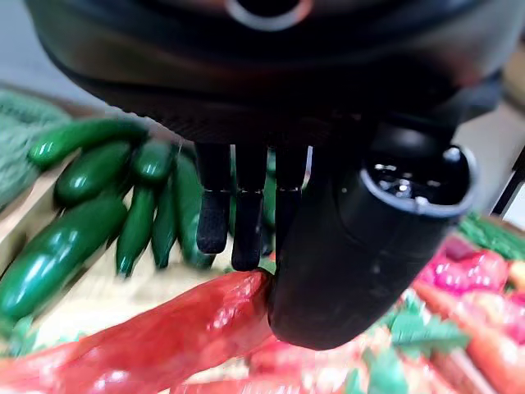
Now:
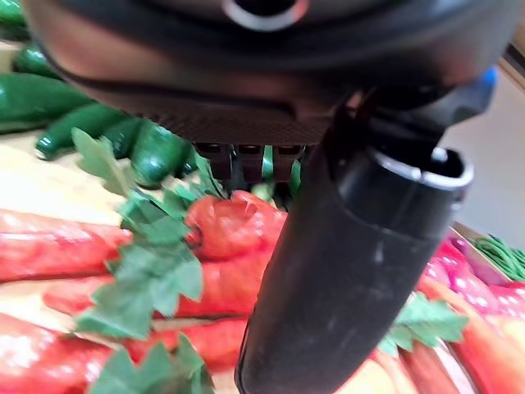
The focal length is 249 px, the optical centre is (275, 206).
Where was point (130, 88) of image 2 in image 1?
on the gripper
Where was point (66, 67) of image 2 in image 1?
on the gripper
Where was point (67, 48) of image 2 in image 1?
on the gripper
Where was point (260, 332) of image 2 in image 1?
on the gripper
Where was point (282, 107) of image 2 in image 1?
on the gripper
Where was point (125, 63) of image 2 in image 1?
on the gripper
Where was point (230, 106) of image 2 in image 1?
on the gripper
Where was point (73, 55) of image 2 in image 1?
on the gripper
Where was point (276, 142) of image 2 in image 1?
on the gripper
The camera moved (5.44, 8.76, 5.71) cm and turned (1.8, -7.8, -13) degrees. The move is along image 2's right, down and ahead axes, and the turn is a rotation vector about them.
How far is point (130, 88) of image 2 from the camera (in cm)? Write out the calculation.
Same point in image 1: it moves with the camera, so can't triangulate
Estimated depth ≈ 4.9 cm
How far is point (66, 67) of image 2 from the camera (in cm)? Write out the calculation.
Same point in image 1: it moves with the camera, so can't triangulate
Estimated depth ≈ 4.8 cm
